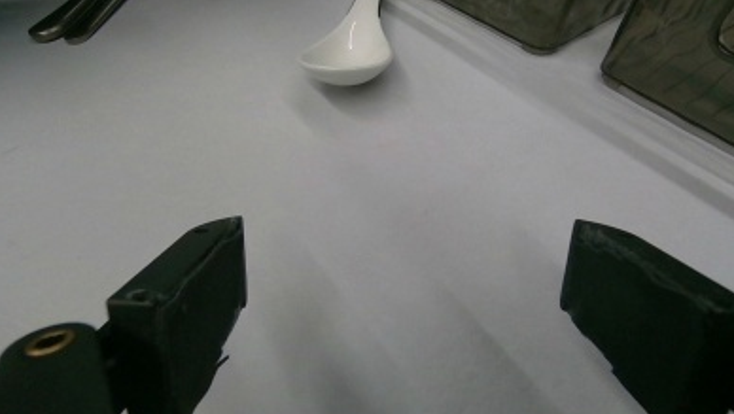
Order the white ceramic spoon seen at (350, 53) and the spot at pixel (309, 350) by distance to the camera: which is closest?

The spot at pixel (309, 350)

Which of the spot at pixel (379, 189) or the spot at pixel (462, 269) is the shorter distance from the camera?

The spot at pixel (462, 269)

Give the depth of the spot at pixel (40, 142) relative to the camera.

18.5 cm

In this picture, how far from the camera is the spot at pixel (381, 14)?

24.1 cm

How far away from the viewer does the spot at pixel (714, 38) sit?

14.9 cm

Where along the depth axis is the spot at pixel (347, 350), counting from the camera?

12.1 cm

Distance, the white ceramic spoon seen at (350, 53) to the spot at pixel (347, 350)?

14.0 cm

